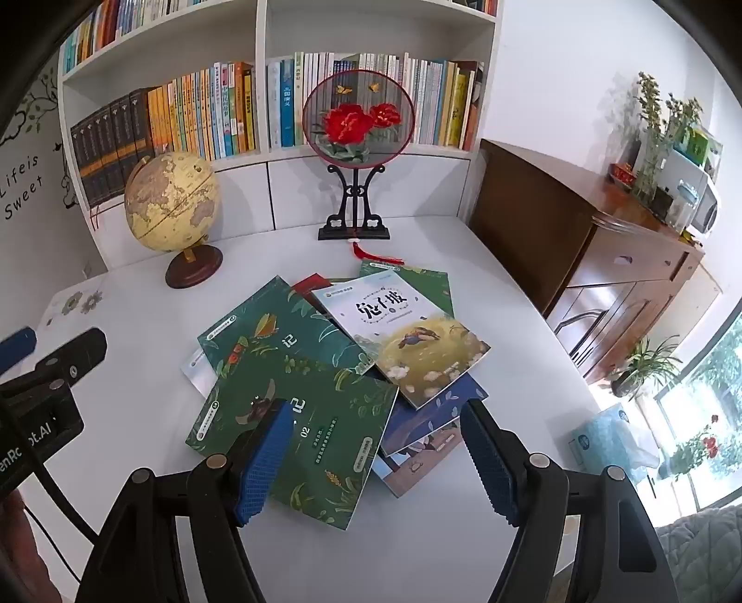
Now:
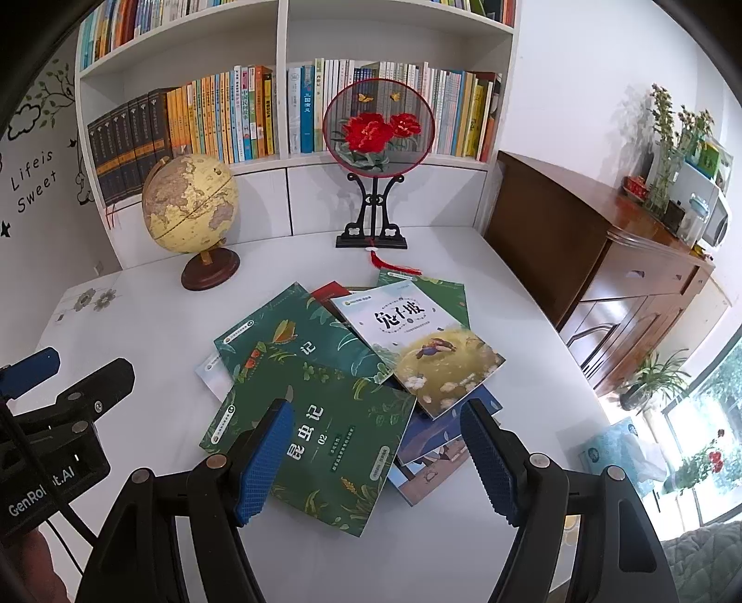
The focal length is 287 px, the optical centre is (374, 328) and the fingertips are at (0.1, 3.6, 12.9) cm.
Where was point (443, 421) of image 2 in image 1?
[427, 411]
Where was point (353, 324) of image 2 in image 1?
[334, 315]
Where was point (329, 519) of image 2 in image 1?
[314, 512]
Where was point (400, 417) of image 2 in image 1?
[383, 408]
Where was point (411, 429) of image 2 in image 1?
[394, 419]
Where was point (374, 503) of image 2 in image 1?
[359, 496]
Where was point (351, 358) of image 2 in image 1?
[332, 350]
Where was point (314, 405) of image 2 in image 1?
[296, 398]
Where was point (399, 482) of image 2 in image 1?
[383, 473]
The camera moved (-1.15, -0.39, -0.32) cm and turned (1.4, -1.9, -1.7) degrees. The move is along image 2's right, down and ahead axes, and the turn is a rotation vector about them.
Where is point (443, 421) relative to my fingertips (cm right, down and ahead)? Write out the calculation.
Same point in image 1: (427, 411)
Lens distortion: small
Corrected for the turn = (427, 411) rotated by (-1.4, 1.9, 1.7) degrees = (435, 421)
Parallax in x = 435 − 443 = -8 px, too small to triangulate
Depth by eye ≈ 31.2 cm
Right of the camera ≈ 7.9 cm
Down from the camera ≈ 10.7 cm
Offset = (right, down, depth) − fingertips = (7.9, 10.7, 31.2) − (0.1, 3.6, 12.9) = (7.8, 7.1, 18.3) cm
Would closing now pinch that exact spot? no
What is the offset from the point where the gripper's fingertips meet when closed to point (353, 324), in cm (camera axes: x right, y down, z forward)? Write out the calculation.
Same point in image 1: (334, 315)
Lens distortion: small
Corrected for the turn = (334, 315) rotated by (-1.4, 1.9, 1.7) degrees = (344, 321)
Parallax in x = 344 − 353 = -9 px, too small to triangulate
Depth by eye ≈ 37.7 cm
Right of the camera = (x − centre x) × depth / focal length = (353 − 374) × 37.7 / 287 = -2.8 cm
Down from the camera = (y − centre y) × depth / focal length = (324 − 328) × 37.7 / 287 = -0.5 cm
Offset = (right, down, depth) − fingertips = (-2.8, -0.5, 37.7) − (0.1, 3.6, 12.9) = (-2.9, -4.1, 24.8) cm
Would closing now pinch that exact spot? no
